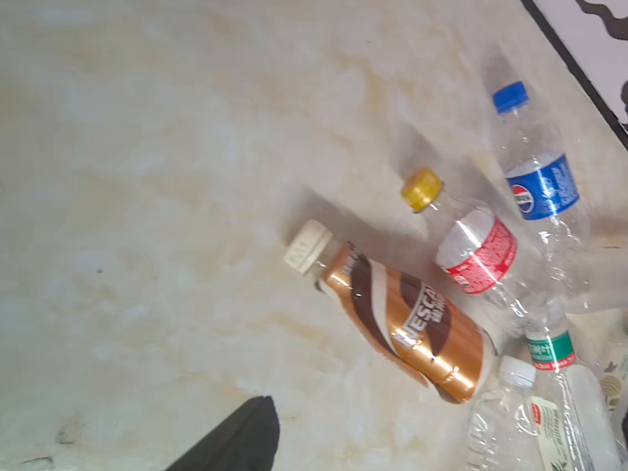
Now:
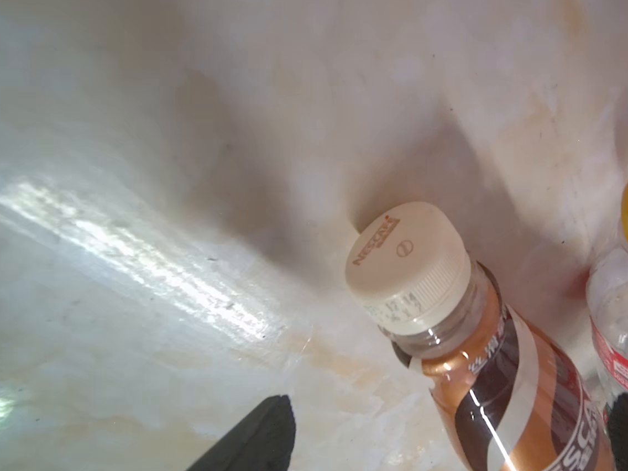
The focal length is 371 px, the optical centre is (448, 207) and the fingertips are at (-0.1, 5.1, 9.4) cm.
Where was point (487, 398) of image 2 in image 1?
[358, 285]
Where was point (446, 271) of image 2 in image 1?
[315, 231]
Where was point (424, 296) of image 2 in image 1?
[308, 241]
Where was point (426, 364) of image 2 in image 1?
[324, 278]
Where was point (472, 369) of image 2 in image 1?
[345, 272]
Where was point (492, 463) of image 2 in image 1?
[381, 326]
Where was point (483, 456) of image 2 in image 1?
[375, 324]
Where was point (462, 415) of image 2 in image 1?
[353, 302]
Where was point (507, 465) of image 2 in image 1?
[387, 324]
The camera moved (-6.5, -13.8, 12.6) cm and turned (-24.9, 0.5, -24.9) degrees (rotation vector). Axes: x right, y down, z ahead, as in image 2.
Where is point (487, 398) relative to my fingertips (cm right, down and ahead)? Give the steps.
Same point in image 1: (358, 285)
Lens distortion: small
Corrected for the turn = (358, 285) rotated by (24.9, -0.5, 24.9) degrees = (363, 78)
Disparity in y = 78 − 398 = -320 px
Pixels from centre = 78 − 207 = -129 px
Depth = (focal length × move down − pixels from centre × move ahead) ÷ disparity = (371 × (-13.8) − (-129) × 12.6) ÷ (-320) = (-5119.8 − (-1625.4)) ÷ (-320) = -3494.4 ÷ (-320) = 10.9 cm
Right of the camera ≈ 1.1 cm
Down from the camera ≈ 5.2 cm
Offset = (right, down, depth) − fingertips = (1.1, 5.2, 10.9) − (-0.1, 5.1, 9.4) = (1.2, 0.1, 1.5) cm
Would closing now pinch that exact spot? maybe
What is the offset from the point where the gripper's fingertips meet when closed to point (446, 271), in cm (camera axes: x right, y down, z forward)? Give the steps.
Same point in image 1: (315, 231)
Lens distortion: small
Corrected for the turn = (315, 231) rotated by (24.9, -0.5, 24.9) degrees = (337, 0)
Disparity in y = 0 − 271 = -271 px
Pixels from centre = 0 − 207 = -207 px
Depth = (focal length × move down − pixels from centre × move ahead) ÷ disparity = (371 × (-13.8) − (-207) × 12.6) ÷ (-271) = (-5119.8 − (-2608.2)) ÷ (-271) = -2511.6 ÷ (-271) = 9.3 cm
Right of the camera = (x − centre x) × depth ÷ focal length = (446 − 448) × 9.3 ÷ 371 = -0.1 cm
Down from the camera = (y − centre y) × depth ÷ focal length = (271 − 207) × 9.3 ÷ 371 = 1.6 cm
Offset = (right, down, depth) − fingertips = (-0.1, 1.6, 9.3) − (-0.1, 5.1, 9.4) = (0.0, -3.5, -0.1) cm
Would closing now pinch that exact spot? no
